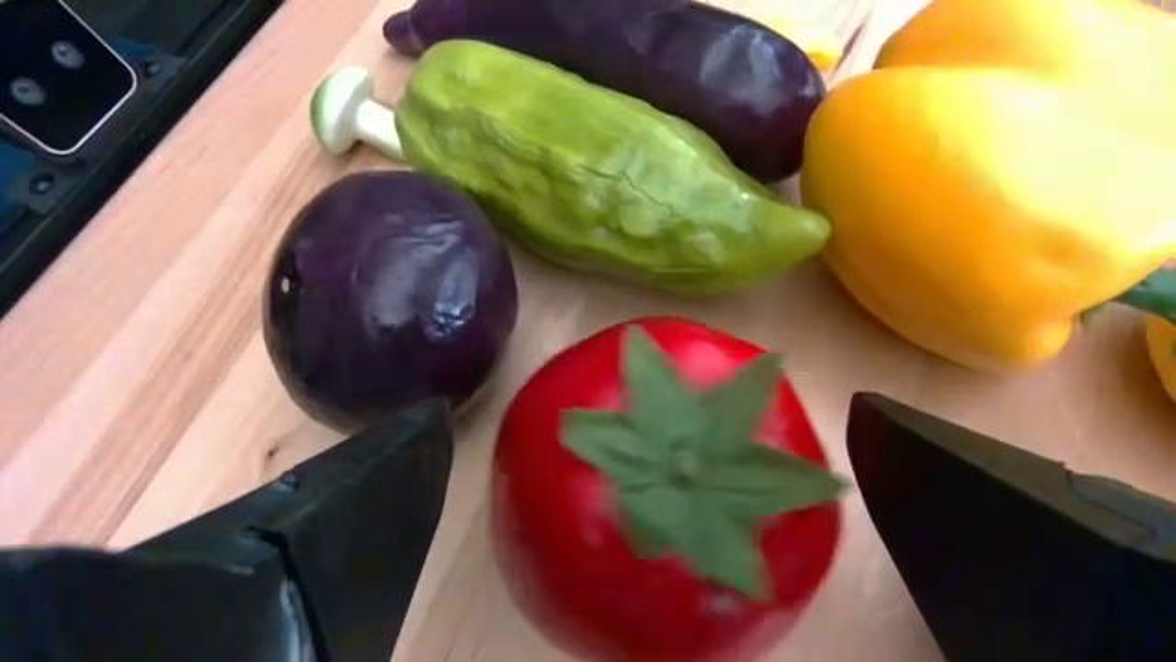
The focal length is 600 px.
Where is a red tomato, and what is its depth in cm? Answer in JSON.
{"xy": [671, 486], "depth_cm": 9.0}
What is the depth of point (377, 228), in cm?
13.2
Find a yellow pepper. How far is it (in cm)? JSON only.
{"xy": [983, 175], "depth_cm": 11.2}
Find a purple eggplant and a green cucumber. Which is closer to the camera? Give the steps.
Purple eggplant: at (625, 65), depth ≈ 17.3 cm
Green cucumber: at (588, 175), depth ≈ 14.5 cm
Comparison: 14.5 < 17.3
Closer to the camera: green cucumber
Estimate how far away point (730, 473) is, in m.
0.090
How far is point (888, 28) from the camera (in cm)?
21.2
